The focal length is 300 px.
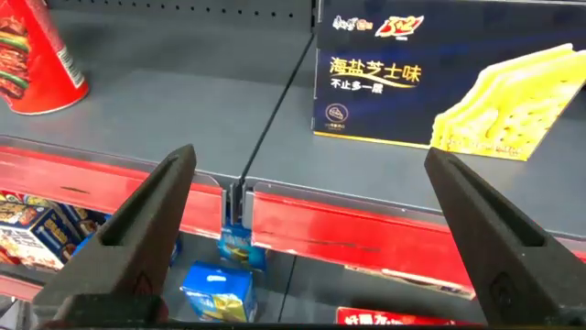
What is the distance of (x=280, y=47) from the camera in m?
0.379

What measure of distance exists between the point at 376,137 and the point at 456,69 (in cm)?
7.3

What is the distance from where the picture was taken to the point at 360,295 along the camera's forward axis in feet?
1.835

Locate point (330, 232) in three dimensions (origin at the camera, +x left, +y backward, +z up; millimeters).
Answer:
(-27, -204, -47)

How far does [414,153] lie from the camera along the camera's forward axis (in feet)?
0.764

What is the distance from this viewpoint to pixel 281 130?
0.837ft

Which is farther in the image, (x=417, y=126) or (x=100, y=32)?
(x=100, y=32)

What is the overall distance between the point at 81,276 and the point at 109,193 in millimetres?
198

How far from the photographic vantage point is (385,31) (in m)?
0.185

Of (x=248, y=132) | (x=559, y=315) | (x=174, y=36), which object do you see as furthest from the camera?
(x=174, y=36)

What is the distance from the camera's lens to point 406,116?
221 mm

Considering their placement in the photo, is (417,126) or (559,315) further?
(417,126)

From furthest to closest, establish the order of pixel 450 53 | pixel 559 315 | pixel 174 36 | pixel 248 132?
pixel 174 36
pixel 248 132
pixel 450 53
pixel 559 315

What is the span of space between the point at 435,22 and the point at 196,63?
0.859 ft

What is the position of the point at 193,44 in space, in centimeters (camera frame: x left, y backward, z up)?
(12.5, -38.5, 15.3)

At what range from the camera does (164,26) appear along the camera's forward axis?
43.2cm

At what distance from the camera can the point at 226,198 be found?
0.221 m

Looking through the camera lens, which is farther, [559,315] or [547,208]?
[547,208]

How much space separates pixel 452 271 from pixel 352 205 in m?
0.077

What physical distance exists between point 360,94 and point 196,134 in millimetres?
137

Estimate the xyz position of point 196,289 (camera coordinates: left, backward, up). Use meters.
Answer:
(0.141, -0.446, -0.188)

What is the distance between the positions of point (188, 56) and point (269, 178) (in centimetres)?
23.0

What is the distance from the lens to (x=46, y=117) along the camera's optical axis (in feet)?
0.882
